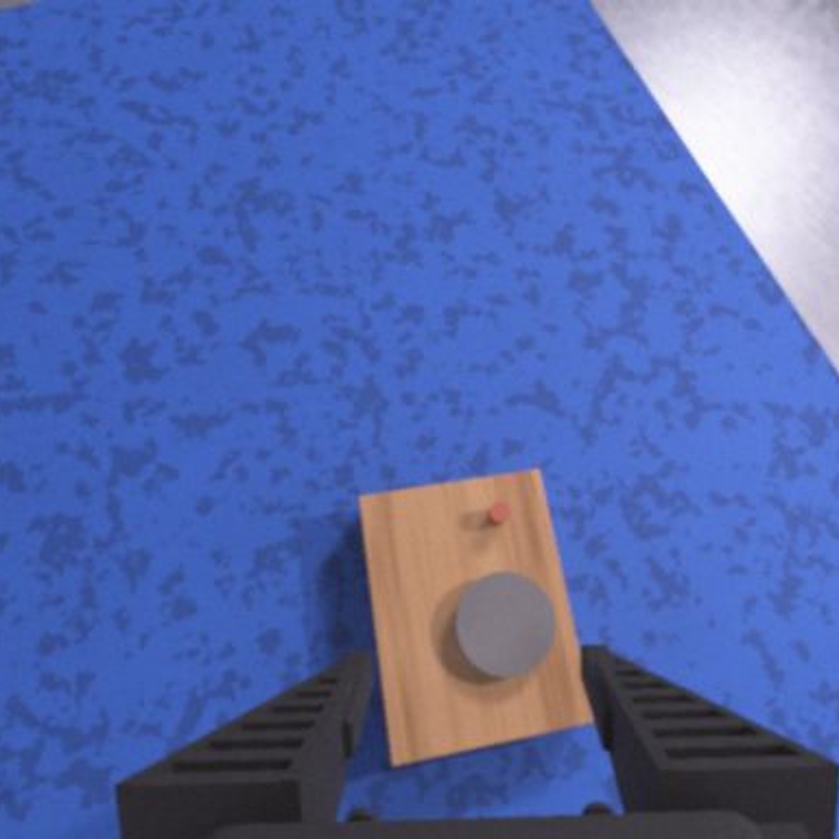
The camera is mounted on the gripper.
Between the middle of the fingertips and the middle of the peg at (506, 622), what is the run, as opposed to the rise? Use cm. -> 2
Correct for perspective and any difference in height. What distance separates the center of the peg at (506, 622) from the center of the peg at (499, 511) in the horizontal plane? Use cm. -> 4
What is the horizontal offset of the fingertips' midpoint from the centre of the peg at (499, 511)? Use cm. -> 5
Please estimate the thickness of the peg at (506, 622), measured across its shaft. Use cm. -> 3
